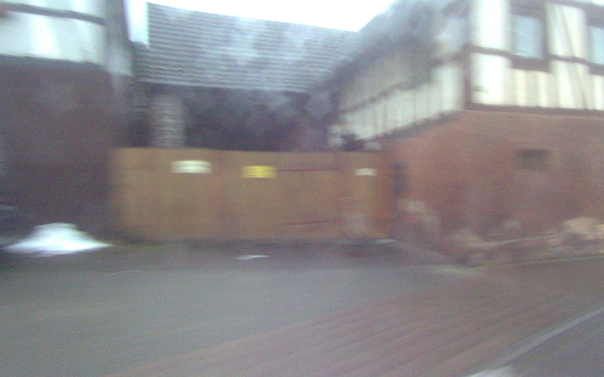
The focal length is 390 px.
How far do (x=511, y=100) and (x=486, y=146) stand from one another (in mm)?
1029

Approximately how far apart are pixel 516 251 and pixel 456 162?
184cm

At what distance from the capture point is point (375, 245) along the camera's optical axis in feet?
28.8

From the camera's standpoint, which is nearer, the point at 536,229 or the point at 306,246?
the point at 536,229

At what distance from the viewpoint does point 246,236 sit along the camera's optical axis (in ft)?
27.9

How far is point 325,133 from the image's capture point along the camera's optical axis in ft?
47.6

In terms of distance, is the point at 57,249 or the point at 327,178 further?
the point at 327,178

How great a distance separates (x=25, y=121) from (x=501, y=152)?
870 centimetres

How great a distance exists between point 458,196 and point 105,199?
6682mm

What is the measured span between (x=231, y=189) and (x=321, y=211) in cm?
207

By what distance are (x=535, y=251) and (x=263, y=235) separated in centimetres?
535

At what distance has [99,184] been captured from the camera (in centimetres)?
770

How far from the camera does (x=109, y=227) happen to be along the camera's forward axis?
7.80 metres

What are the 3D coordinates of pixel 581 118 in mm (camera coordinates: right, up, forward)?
(5447, 1323, 7595)

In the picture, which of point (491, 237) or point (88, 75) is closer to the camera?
point (491, 237)

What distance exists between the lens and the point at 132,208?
791 cm

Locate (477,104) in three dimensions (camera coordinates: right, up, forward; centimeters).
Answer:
(308, 141, 686)

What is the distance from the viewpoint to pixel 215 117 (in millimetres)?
19748

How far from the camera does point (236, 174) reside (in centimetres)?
841

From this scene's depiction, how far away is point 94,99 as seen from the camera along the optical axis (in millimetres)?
7655

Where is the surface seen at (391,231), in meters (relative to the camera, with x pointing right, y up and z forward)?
(2.13, -0.99, 9.39)
